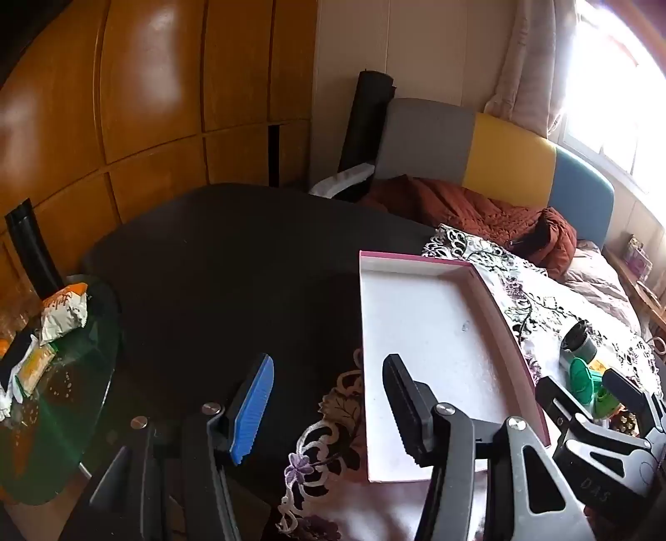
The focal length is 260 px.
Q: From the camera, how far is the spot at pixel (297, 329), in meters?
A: 0.293 meters
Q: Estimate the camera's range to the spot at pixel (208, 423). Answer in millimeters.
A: 67 millimeters
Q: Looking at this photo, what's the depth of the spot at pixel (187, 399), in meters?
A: 0.213 meters
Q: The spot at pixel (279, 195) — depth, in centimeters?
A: 63.0 centimeters
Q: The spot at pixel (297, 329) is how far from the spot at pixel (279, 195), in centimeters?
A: 45.7 centimeters
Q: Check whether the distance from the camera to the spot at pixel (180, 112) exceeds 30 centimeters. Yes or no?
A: yes
